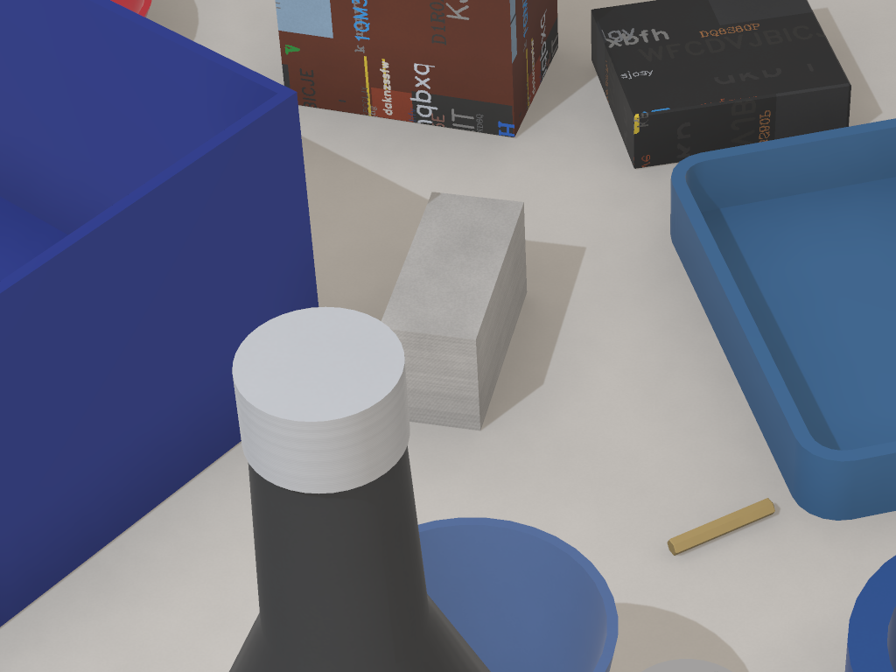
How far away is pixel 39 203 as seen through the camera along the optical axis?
969 millimetres

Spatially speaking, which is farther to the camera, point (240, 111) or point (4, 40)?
point (4, 40)

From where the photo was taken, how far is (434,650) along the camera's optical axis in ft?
1.629

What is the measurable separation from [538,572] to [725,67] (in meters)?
0.309

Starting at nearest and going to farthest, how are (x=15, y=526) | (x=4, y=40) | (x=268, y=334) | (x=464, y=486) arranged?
(x=268, y=334) < (x=15, y=526) < (x=464, y=486) < (x=4, y=40)

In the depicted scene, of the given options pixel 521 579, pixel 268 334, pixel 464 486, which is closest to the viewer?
pixel 268 334

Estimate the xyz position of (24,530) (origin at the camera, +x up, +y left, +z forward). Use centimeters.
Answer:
(-6.0, 13.1, 81.4)

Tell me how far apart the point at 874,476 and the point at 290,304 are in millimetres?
199

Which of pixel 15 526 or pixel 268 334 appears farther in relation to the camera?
pixel 15 526

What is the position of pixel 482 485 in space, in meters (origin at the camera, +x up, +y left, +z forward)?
(-0.049, -0.011, 0.863)

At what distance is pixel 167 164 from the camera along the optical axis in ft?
2.937

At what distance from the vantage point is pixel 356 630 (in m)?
0.479

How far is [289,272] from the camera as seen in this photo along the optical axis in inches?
34.07

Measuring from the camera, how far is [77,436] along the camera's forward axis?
81.5cm

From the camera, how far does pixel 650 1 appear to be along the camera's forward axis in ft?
3.365

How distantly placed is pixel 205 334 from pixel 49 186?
14.3 centimetres

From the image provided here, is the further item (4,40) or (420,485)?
(4,40)

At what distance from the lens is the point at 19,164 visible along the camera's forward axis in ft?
3.163

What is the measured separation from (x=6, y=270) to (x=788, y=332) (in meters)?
0.282

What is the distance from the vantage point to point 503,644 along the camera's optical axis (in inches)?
29.98

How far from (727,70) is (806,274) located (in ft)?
0.325

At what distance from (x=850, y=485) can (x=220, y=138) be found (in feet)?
0.742

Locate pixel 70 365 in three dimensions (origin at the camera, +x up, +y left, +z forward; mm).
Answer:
(-9, 114, 798)
